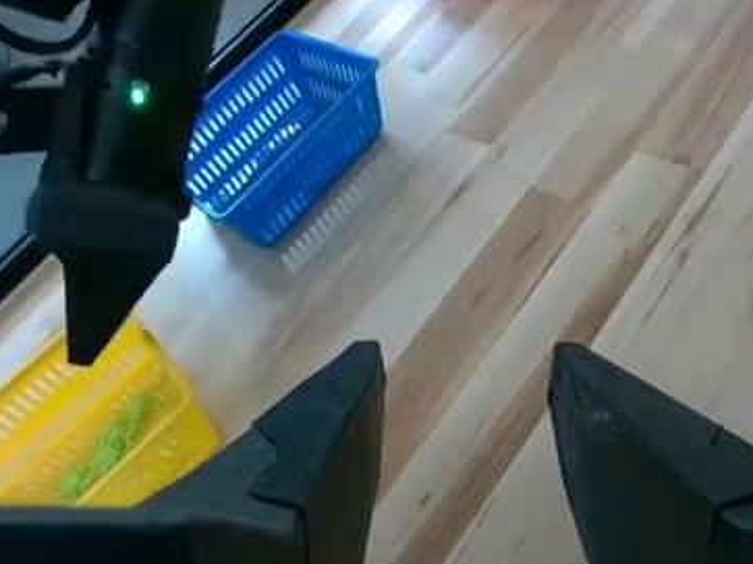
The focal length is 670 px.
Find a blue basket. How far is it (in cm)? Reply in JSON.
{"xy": [314, 88], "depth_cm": 52.4}
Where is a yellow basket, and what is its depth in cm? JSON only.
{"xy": [5, 459], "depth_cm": 39.6}
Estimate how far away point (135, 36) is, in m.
0.29
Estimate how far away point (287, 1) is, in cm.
62.4
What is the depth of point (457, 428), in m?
0.34
